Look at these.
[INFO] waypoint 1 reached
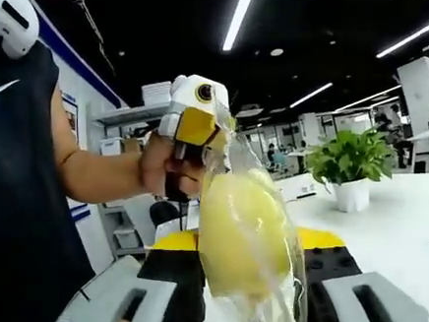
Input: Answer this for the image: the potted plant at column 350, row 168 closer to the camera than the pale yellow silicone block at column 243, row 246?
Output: no
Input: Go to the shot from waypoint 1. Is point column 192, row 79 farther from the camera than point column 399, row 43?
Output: no
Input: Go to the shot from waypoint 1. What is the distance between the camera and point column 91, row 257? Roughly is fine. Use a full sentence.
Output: Measured from the camera, point column 91, row 257 is 1.7 m away.
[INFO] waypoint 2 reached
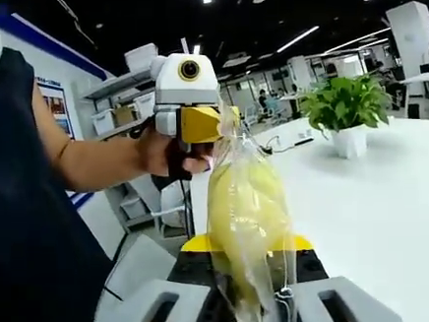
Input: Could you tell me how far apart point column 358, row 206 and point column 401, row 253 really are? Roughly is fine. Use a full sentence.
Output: The direct distance between point column 358, row 206 and point column 401, row 253 works out to 0.2 m.
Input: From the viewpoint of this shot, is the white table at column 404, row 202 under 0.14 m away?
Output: no
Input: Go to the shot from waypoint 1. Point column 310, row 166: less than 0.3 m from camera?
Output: no
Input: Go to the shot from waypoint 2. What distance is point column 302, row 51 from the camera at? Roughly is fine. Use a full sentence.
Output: The camera's distance to point column 302, row 51 comes out to 5.1 m.
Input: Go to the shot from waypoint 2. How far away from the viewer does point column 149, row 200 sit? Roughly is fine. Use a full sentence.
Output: The distance between the lens and point column 149, row 200 is 1.5 m.
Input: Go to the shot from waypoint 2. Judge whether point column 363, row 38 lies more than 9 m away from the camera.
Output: no
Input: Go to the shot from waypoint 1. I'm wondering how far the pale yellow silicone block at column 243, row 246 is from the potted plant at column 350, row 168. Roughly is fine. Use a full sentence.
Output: From the potted plant at column 350, row 168 to the pale yellow silicone block at column 243, row 246 it is 0.7 m.
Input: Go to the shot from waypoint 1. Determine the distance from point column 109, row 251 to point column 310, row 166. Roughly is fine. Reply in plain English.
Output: Straight-line distance, point column 109, row 251 to point column 310, row 166: 2.5 m.
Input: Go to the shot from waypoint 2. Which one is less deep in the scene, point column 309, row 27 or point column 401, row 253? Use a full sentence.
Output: Of point column 309, row 27 and point column 401, row 253, the camera is closer to point column 401, row 253.
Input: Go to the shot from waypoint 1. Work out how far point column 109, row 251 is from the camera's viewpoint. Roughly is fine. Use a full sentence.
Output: As far as I can tell, point column 109, row 251 is 2.2 m from the camera.
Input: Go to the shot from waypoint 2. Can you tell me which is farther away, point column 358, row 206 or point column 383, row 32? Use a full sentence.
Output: Of point column 358, row 206 and point column 383, row 32, the one sitting further away is point column 383, row 32.
